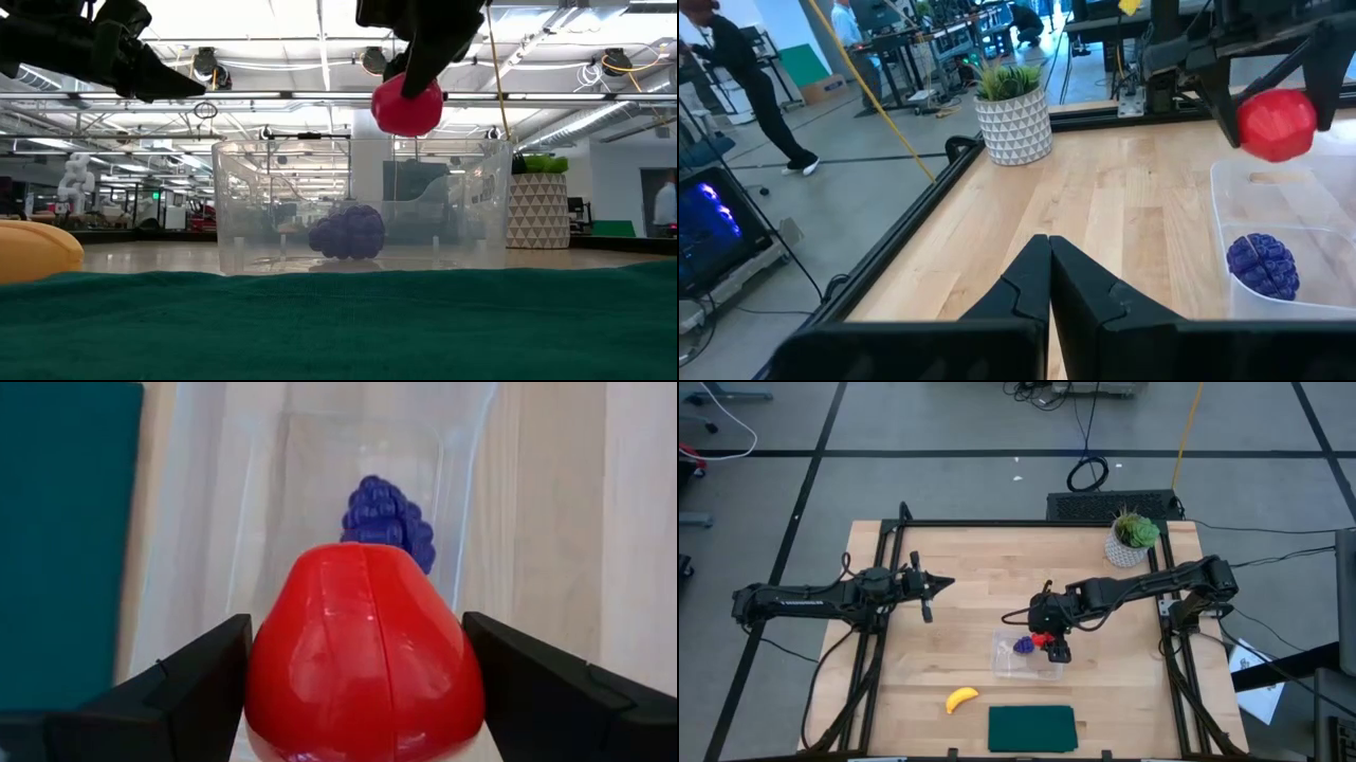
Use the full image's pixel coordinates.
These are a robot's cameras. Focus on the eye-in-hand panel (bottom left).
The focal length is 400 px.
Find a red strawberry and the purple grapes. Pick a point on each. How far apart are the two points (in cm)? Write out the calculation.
Red strawberry: pixel (365, 659), depth ≈ 7.2 cm
Purple grapes: pixel (387, 517), depth ≈ 19.4 cm
Offset in the image plane ≈ 4.6 cm
Depth offset = 19.4 - 7.2 = 12.2 cm
Total distance = √(offset in the image plane² + depth offset²) = √(4.6² + 12.2²) = 13.0 cm
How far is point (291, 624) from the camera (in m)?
0.079
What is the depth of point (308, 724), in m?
0.069
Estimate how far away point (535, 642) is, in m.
0.084
